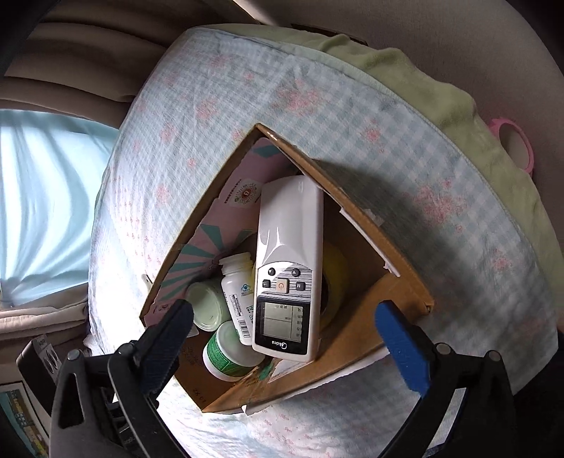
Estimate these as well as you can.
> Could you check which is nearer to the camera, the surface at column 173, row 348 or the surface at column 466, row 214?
Pretty sure it's the surface at column 173, row 348.
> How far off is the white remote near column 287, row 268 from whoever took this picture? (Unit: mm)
171 millimetres from the camera.
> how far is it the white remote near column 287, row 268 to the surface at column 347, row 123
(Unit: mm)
Estimated: 164 millimetres.
